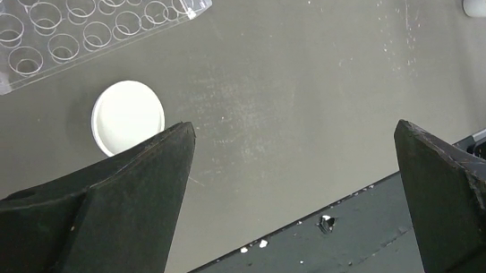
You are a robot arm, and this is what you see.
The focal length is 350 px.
After a pan to centre the white round cup at <128, 115> that goes twice as far as needed, on which side of centre does the white round cup at <128, 115> end up, left or right? Answer: right
Would the white round cup at <128, 115> survive a crop that discards everything to the right of the gripper? Answer: yes
Suppose a depth sensor read the white round cup at <128, 115> as exactly as far away as the small white cup at <484, 4>, and the reading for the small white cup at <484, 4> was accurate. Was the reading for the white round cup at <128, 115> too low or too high? Answer: too high
